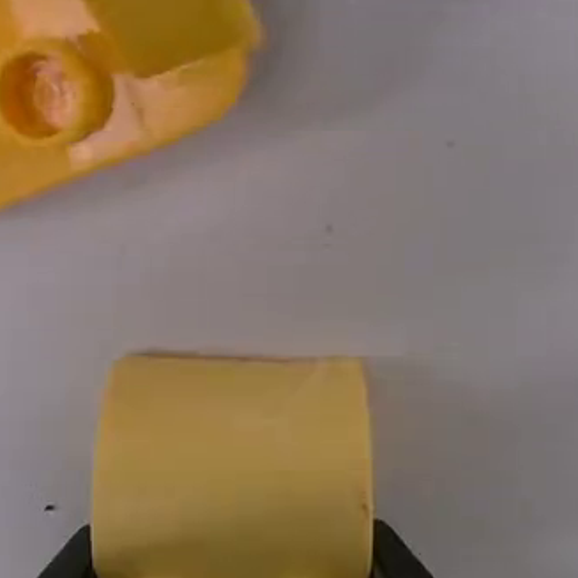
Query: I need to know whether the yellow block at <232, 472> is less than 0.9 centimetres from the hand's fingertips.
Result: No.
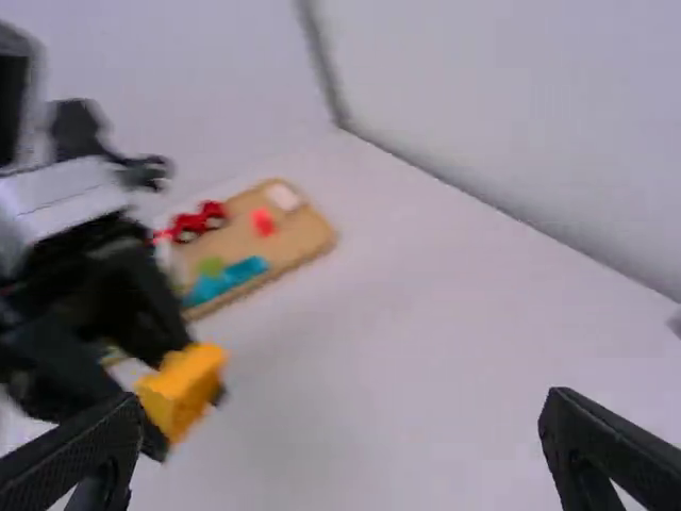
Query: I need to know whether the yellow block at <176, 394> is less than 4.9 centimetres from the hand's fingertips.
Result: No.
